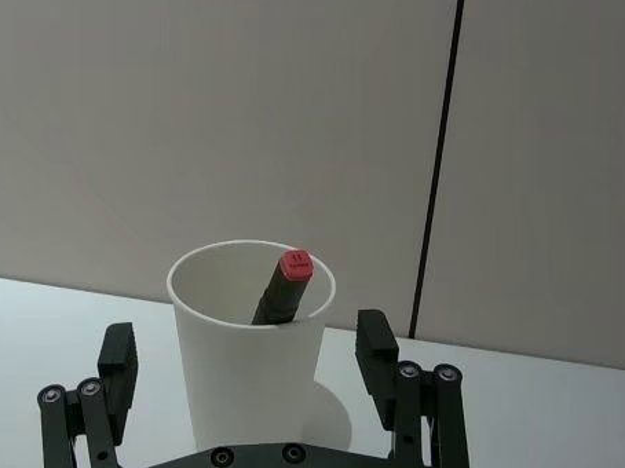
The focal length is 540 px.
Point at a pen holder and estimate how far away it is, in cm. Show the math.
Location: (247, 372)
Opposite edges: (181, 348), (321, 335)
Size in pixels = sqrt((321 - 181)^2 + (348 - 335)^2) = 141 px
True size: about 7.0 cm
Depth = focal length * true size / size in pixels = 540 * 7.0 / 141 = 26.8 cm
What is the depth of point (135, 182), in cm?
43.6
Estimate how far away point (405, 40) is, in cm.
34.7
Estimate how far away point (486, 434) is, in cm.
33.9
